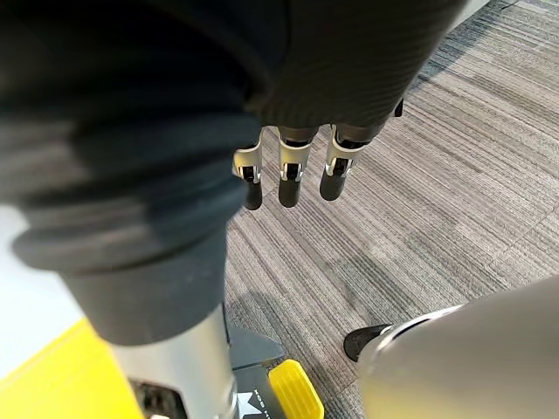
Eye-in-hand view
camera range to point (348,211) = 0.620 m
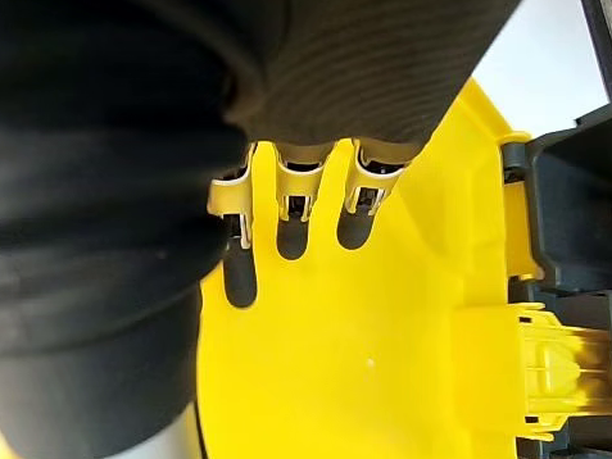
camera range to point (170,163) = 0.050 m
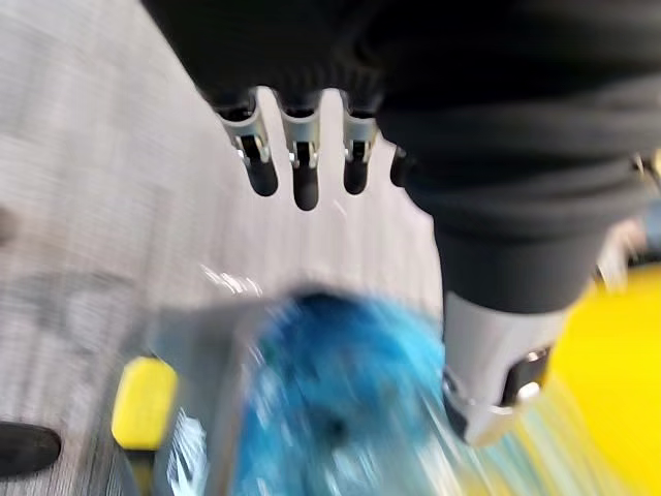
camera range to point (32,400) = 0.401 m
